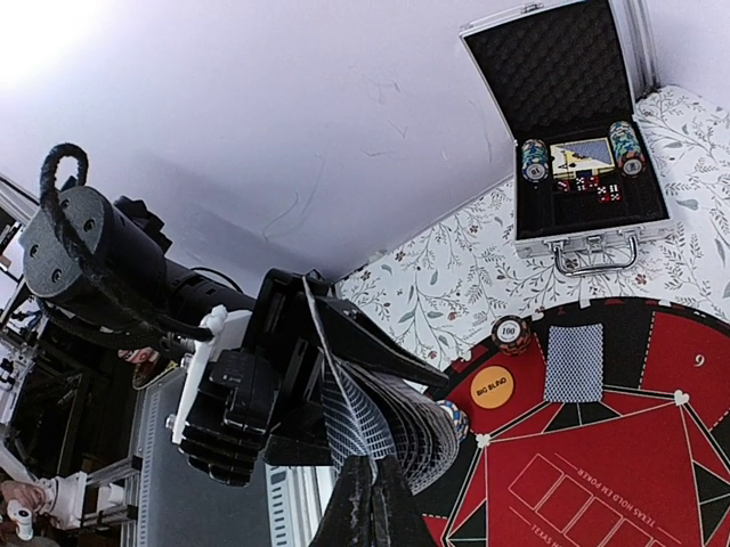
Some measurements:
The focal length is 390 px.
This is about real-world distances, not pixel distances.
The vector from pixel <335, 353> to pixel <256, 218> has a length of 49 cm.
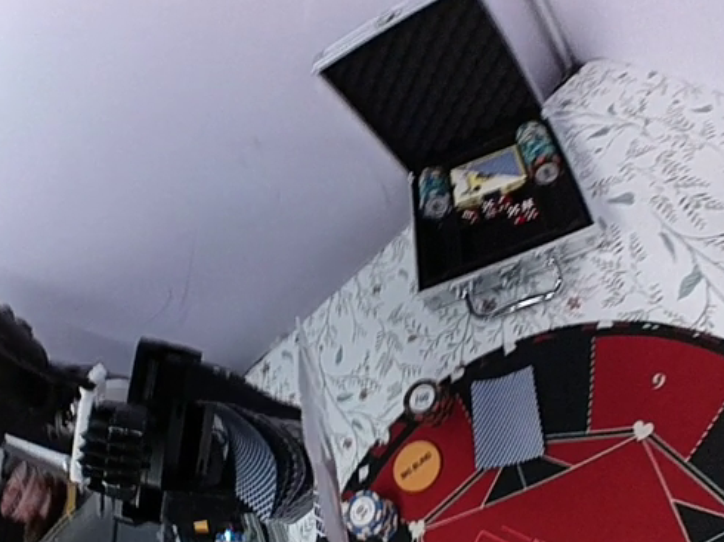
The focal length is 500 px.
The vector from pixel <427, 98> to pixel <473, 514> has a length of 46 cm.
